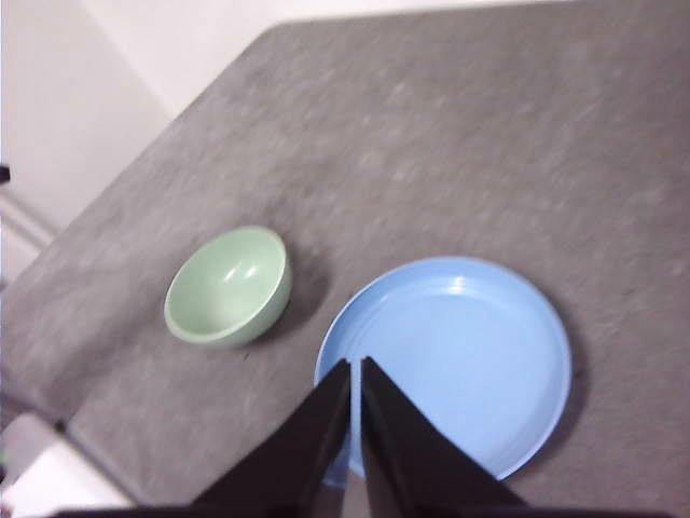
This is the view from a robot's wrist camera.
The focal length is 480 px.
If the blue plate @ 470,340 were pushed a little toward the right edge of the frame, would it get farther from the centre? yes
Suppose you stand behind the camera facing the same way. Which shoulder, left or right, is the blue plate @ 470,340 farther from? left
